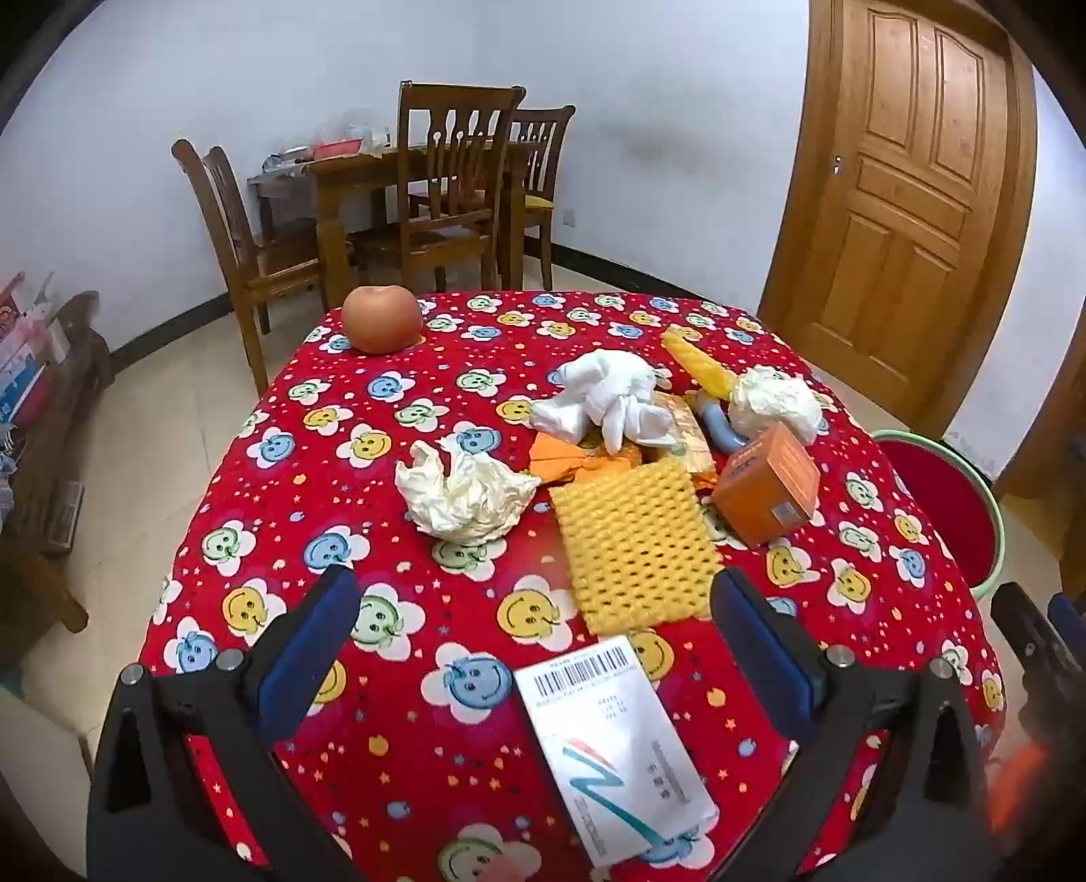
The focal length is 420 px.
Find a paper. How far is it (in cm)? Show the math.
Pixel: (473, 507)
Edge pixels: (396, 464), (516, 522)
Size in pixels = √((516 - 396)² + (522 - 464)²) = 133 px
Physical size ≈ 6.8 cm
Distance from the camera = focal length · physical size / size in pixels = 420 · 6.8 / 133 = 21.5 cm
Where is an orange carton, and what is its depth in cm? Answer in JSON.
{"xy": [767, 488], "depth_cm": 19.3}
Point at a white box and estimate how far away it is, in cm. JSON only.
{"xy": [628, 779], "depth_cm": 11.1}
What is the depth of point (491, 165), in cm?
108.9
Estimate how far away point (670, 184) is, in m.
1.533
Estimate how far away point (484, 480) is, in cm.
20.6
